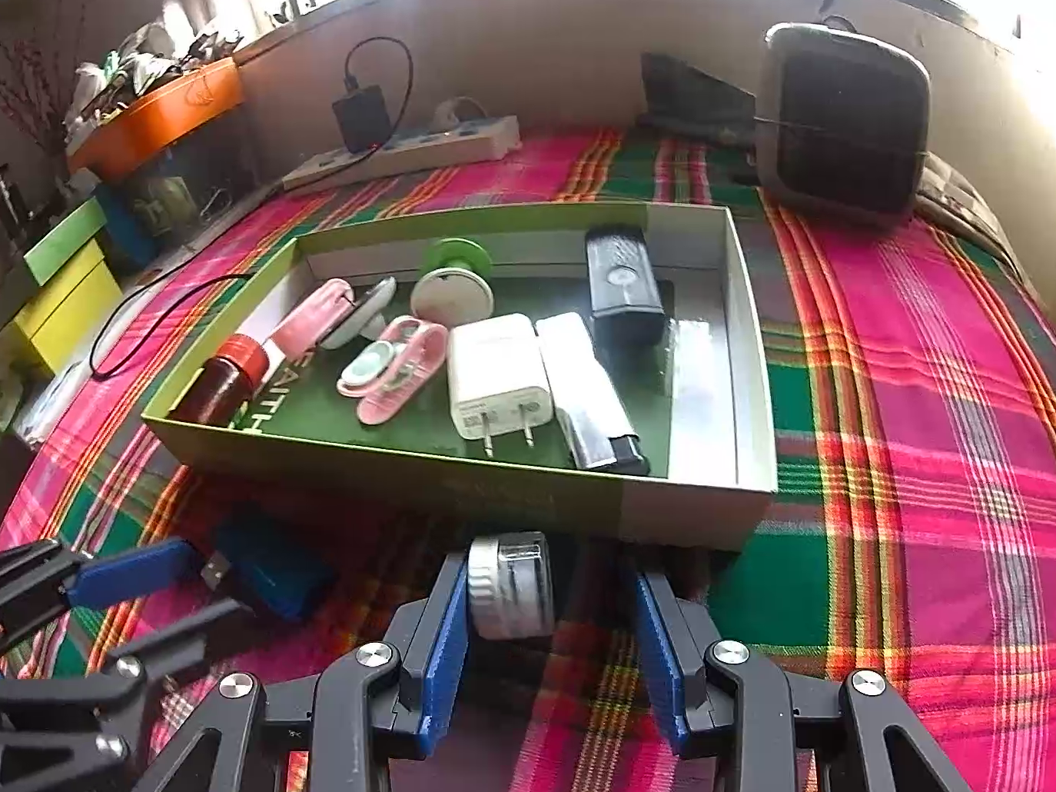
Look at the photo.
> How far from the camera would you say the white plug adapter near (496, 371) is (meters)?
0.154 m
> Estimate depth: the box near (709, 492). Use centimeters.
10.6 cm
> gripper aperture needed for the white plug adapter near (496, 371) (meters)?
0.032 m
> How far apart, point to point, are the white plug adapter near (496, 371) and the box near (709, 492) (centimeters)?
8.1 cm
